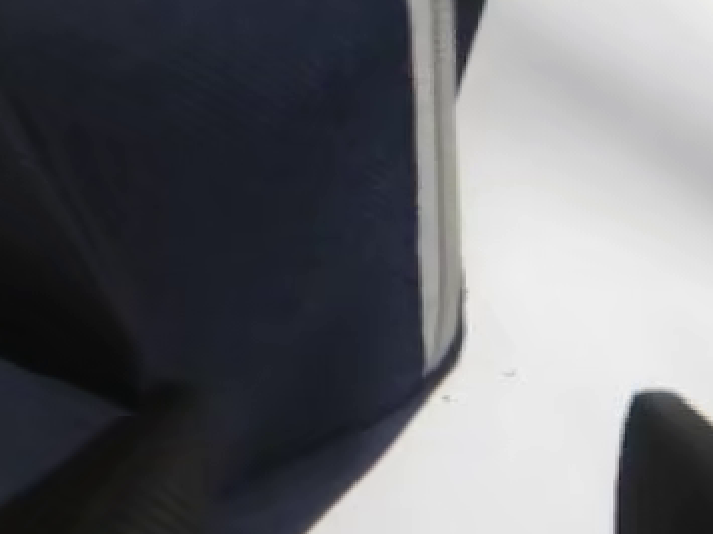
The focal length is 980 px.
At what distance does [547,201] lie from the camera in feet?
1.195

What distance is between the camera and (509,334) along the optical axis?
0.333 meters

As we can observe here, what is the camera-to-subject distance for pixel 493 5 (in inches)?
16.03

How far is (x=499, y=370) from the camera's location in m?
0.326

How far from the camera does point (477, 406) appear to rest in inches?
12.51

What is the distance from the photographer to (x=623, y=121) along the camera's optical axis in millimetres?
393

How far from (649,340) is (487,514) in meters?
0.092

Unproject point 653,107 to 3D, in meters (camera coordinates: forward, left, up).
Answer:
(0.401, -0.123, 0.066)

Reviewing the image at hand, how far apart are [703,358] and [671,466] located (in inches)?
10.34

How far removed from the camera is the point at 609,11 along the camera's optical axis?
422 millimetres

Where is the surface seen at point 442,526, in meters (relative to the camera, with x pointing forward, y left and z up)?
(0.296, -0.026, -0.077)

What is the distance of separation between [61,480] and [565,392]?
0.837 feet

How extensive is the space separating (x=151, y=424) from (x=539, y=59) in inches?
12.86

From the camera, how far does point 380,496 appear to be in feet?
0.971

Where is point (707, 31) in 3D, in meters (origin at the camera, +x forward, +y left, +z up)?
(0.431, -0.157, 0.105)

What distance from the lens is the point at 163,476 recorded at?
0.103 m

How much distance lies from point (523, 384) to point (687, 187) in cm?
11.9
